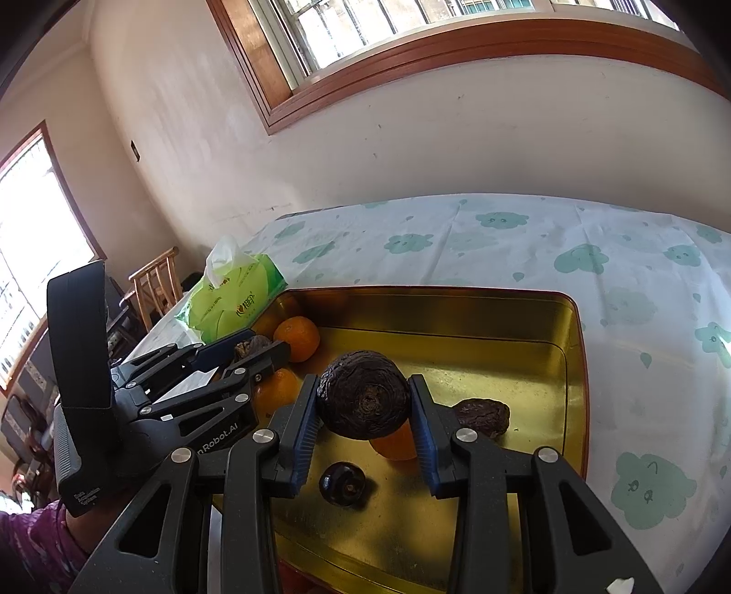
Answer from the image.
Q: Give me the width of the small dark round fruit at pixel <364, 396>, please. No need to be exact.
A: A grasp on the small dark round fruit at pixel <364, 396> requires a jaw opening of about 4 centimetres.
